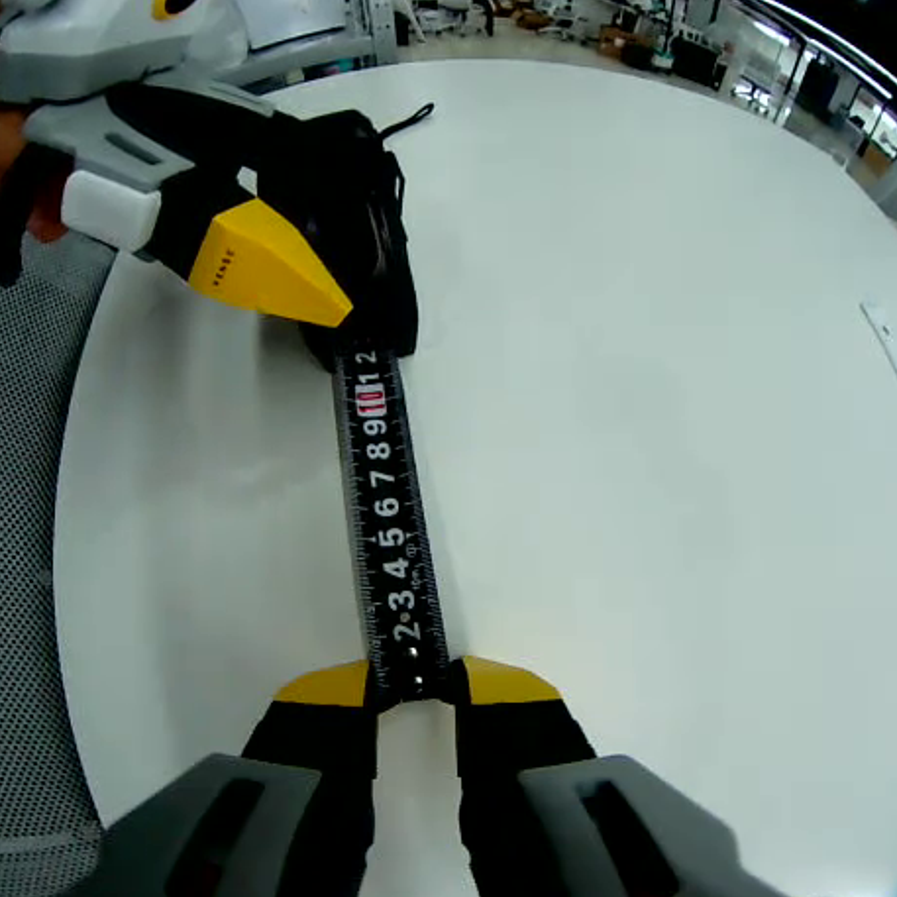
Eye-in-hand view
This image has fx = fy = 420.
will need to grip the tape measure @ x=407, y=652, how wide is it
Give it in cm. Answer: 2.3
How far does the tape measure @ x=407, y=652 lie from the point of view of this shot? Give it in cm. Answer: 11.2
